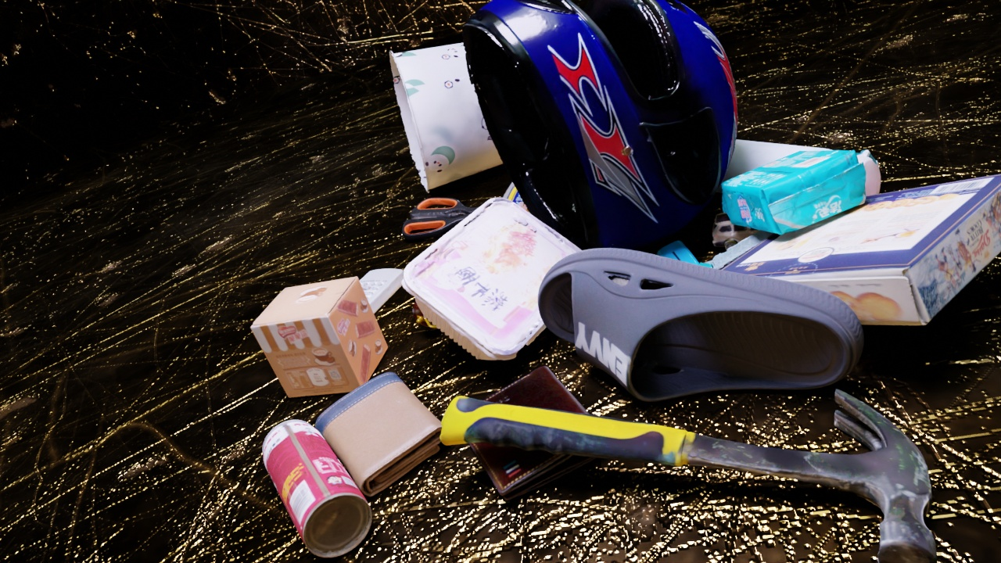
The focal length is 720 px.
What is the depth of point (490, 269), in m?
0.695
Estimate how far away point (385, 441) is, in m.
0.620
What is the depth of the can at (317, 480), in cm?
58.1
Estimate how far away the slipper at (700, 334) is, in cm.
56.8
